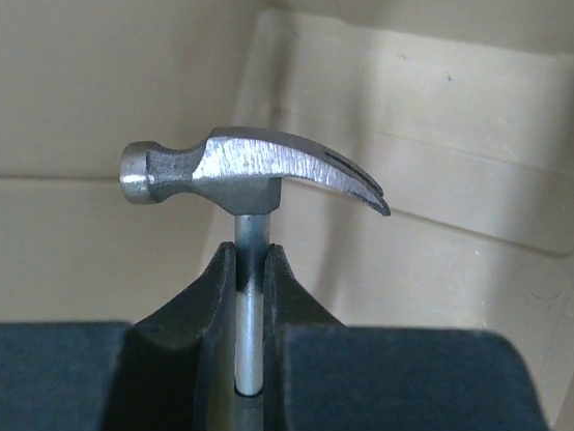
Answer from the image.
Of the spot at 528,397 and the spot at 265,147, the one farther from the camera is the spot at 265,147.
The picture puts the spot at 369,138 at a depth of 208 millimetres.
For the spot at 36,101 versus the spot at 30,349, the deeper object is the spot at 36,101.
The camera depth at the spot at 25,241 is 117 millimetres.
